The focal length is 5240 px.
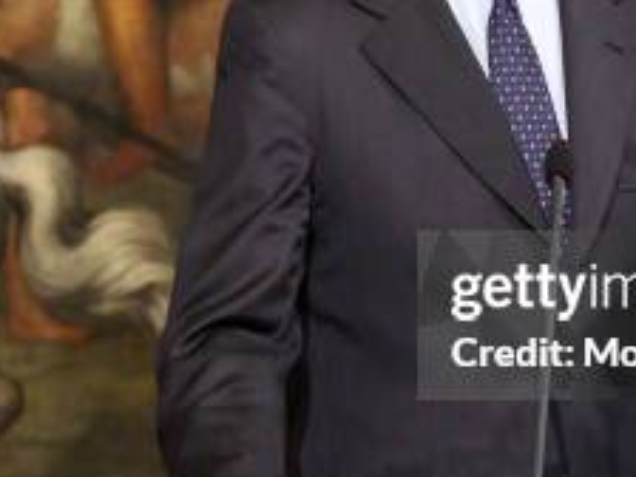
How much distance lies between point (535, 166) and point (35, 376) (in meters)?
3.00

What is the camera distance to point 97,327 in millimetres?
9401

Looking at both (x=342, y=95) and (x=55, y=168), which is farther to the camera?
(x=55, y=168)

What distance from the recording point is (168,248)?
9610 mm

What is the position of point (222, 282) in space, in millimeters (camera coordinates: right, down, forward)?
(-111, 51, 6092)

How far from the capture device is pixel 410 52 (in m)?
6.48

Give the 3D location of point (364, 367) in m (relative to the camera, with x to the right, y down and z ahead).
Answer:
(0.06, 0.15, 6.28)

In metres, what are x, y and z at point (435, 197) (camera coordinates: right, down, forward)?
(0.14, -0.05, 6.33)

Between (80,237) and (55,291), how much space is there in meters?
0.13

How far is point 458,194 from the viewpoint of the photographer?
20.8ft

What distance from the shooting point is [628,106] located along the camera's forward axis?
21.4 feet

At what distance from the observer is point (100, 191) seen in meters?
9.44

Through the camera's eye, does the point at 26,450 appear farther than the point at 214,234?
Yes

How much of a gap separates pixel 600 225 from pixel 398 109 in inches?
11.5

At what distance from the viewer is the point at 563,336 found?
6453 millimetres

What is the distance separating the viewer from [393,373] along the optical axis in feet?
20.5

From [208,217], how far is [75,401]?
10.4 ft

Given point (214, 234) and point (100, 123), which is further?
point (100, 123)

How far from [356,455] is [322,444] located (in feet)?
0.21

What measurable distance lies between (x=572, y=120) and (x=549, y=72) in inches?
6.4

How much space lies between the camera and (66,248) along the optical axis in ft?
30.8
